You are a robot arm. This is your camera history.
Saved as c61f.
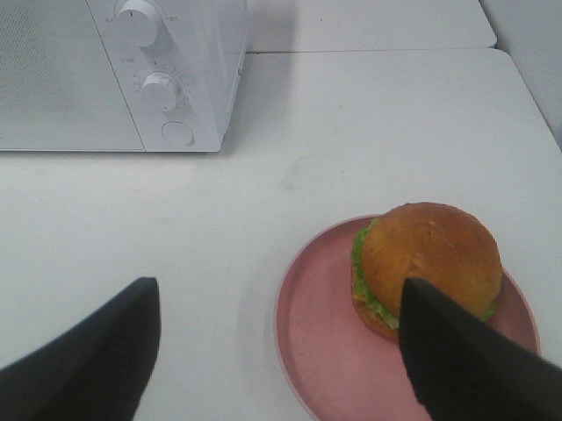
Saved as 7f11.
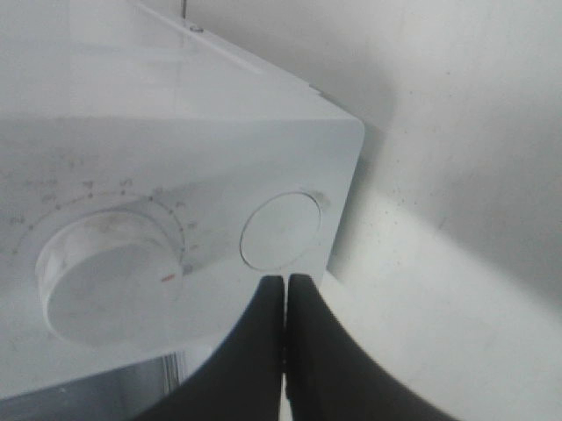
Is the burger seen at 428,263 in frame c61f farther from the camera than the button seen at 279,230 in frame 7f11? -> yes
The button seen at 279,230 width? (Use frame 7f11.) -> 0.035 m
